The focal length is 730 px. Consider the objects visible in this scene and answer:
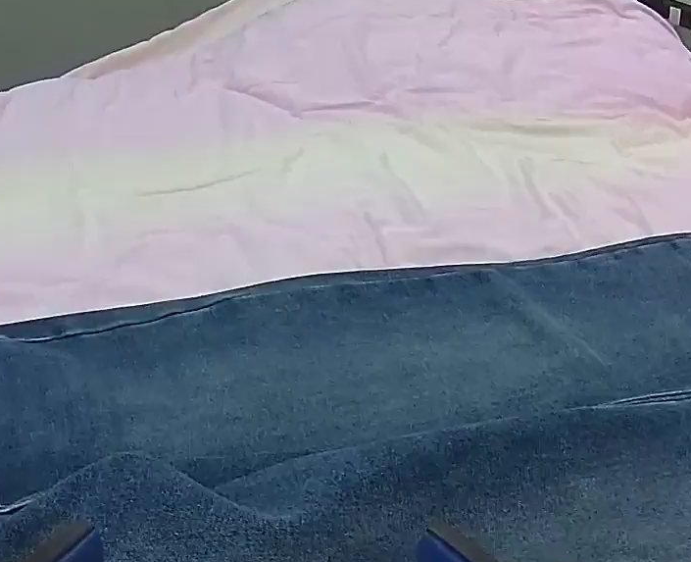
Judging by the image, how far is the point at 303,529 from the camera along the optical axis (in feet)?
1.177

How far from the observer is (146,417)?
1.532 ft

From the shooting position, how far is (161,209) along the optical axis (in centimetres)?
74.8

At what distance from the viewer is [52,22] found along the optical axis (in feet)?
4.115

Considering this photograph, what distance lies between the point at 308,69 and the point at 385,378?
70.2 centimetres

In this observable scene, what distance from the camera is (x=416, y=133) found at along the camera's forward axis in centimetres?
95.8

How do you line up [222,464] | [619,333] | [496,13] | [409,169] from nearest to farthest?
[222,464] → [619,333] → [409,169] → [496,13]

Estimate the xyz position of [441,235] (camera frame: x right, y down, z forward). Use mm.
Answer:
(95, -45, 732)

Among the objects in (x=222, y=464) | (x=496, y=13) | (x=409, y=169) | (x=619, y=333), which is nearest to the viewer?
(x=222, y=464)

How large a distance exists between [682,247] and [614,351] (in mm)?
228

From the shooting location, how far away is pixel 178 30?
1.231m

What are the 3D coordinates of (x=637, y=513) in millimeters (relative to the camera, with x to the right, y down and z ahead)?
(190, 142, 436)

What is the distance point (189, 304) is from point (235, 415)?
0.116 metres

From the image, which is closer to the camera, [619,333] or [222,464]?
[222,464]

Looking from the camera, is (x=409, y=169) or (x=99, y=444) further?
(x=409, y=169)

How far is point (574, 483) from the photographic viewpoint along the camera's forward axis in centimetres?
44.9

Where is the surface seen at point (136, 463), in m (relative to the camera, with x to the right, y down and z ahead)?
(-0.108, 0.094, 0.370)

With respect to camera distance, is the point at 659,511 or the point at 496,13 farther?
the point at 496,13

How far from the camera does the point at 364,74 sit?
1090mm

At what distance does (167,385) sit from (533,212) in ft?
1.525

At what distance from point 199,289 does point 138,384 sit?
0.462ft

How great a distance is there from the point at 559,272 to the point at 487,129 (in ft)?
1.203

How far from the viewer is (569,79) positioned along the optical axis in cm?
109.9
